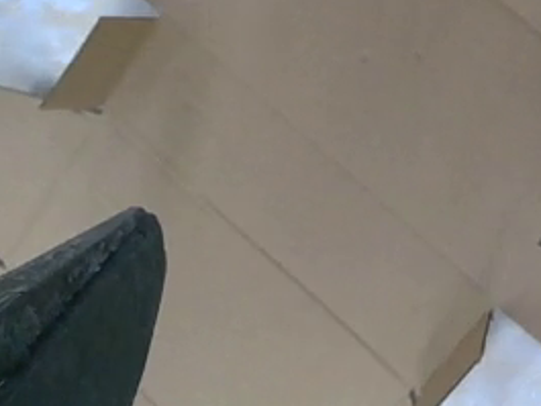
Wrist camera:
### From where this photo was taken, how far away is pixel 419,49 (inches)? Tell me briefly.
The z-distance from the camera to pixel 419,49 is 12.7 in.

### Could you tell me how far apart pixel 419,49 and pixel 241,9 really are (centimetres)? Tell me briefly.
distance from pixel 419,49 to pixel 241,9 is roughly 7.5 cm

